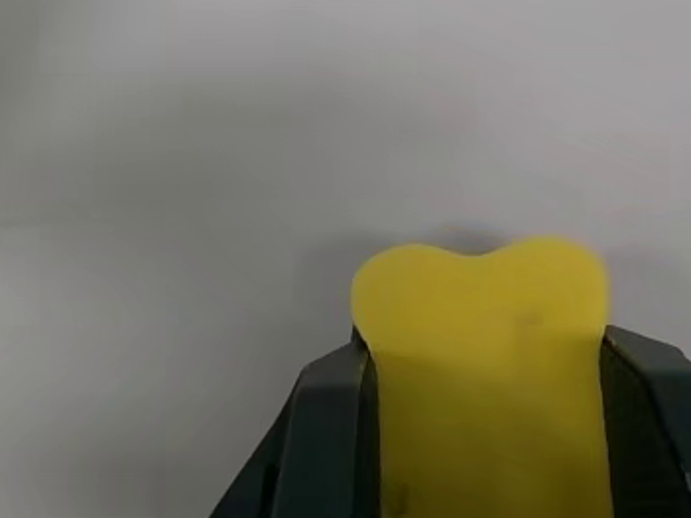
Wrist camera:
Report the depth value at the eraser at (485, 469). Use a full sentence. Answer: The eraser at (485, 469) has a depth from the camera of 86 millimeters.
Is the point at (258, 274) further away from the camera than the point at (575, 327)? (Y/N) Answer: Y
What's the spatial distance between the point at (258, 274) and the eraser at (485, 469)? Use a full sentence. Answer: The Euclidean distance from the point at (258, 274) to the eraser at (485, 469) measures 51 millimeters.
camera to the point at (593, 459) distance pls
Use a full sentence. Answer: The depth at the point at (593, 459) is 86 millimeters.
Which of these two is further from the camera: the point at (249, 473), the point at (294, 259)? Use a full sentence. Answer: Given the point at (249, 473) and the point at (294, 259), the farther one from the lens is the point at (294, 259).
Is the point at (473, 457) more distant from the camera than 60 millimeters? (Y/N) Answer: Y
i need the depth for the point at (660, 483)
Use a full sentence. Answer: The point at (660, 483) sits 68 millimeters from the camera.
